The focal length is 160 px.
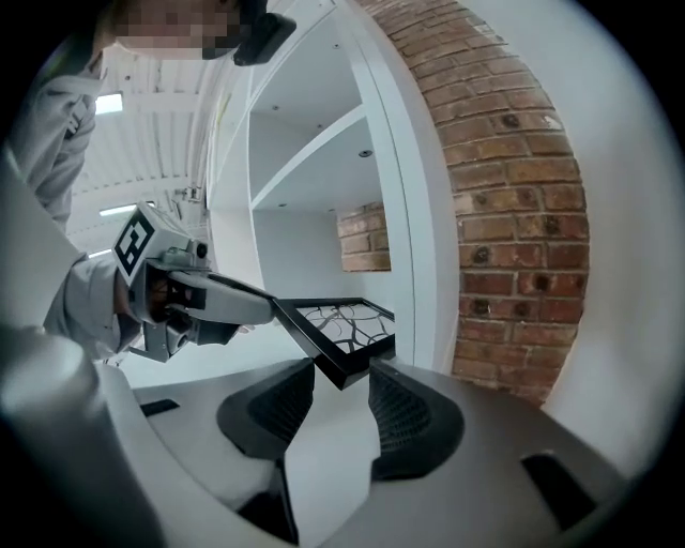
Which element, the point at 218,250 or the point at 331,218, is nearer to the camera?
the point at 331,218

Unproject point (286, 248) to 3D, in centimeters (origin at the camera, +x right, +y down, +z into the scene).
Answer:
(-11.6, -5.7, 31.8)

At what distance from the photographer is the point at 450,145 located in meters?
0.262

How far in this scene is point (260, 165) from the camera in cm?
26.5

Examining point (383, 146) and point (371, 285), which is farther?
point (371, 285)

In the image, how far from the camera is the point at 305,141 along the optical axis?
0.338 metres

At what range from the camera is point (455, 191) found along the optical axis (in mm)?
287

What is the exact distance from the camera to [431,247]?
0.084 m

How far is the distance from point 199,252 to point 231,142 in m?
0.412

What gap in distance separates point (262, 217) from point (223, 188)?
53.7 centimetres

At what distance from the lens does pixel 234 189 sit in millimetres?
597

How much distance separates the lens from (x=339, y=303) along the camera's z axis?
0.641 ft

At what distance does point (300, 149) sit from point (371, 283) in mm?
380

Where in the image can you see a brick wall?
(502,194)

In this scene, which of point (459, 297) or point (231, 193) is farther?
point (231, 193)

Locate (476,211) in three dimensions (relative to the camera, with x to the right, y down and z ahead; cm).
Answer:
(28.4, -13.8, 26.8)

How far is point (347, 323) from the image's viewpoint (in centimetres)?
15.0

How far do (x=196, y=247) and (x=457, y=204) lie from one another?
463mm
